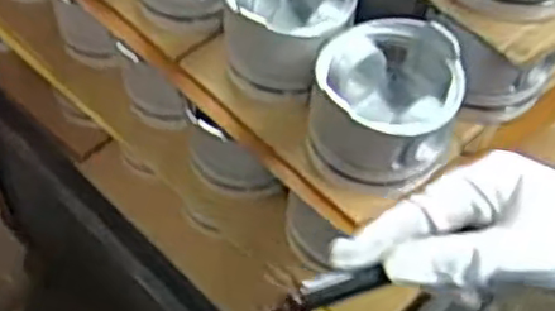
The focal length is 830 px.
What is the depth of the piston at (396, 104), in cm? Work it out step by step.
Endpoints: (386, 17), (386, 190)
Actual span ~ 12.7 cm
Apparent span = 190 - 17 = 173 px
Distance from the camera = focal length * actual span / apparent span = 830 * 12.7 / 173 = 60.9 cm
